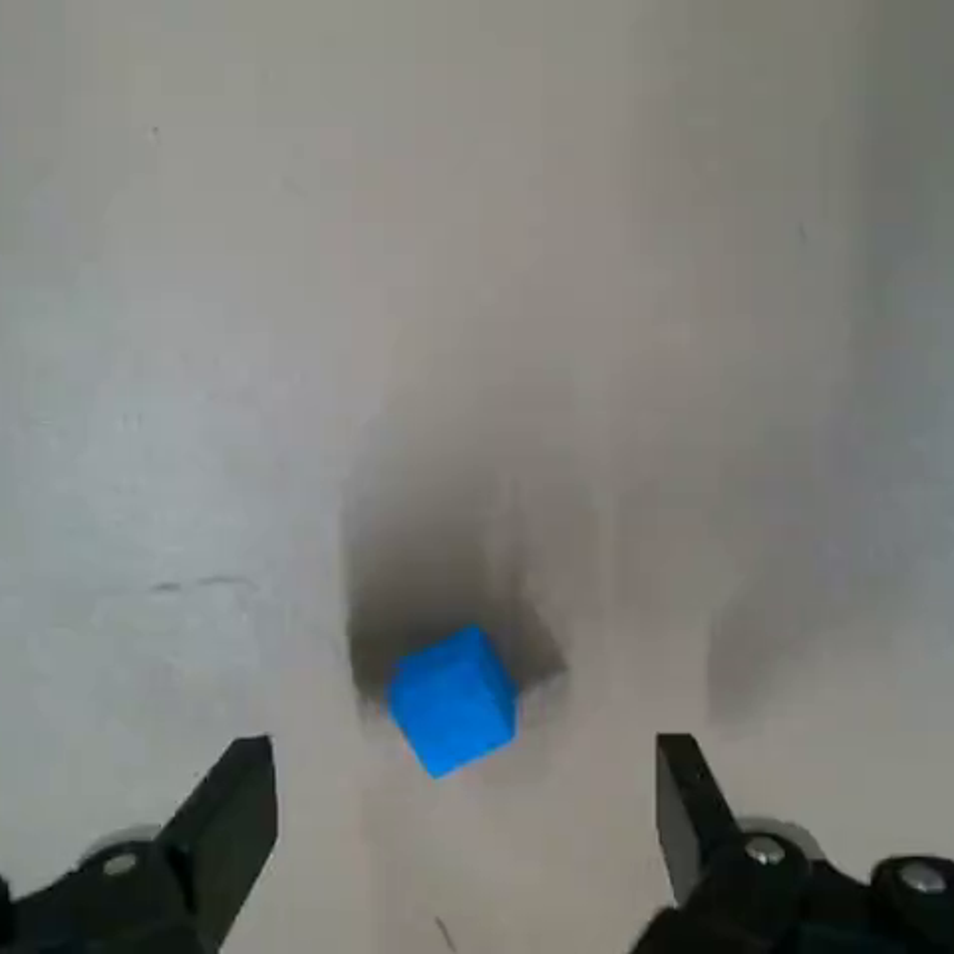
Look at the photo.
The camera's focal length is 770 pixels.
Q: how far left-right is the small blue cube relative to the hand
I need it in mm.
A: Left: 4 millimeters.
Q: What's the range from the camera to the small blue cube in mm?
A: 154 millimeters.
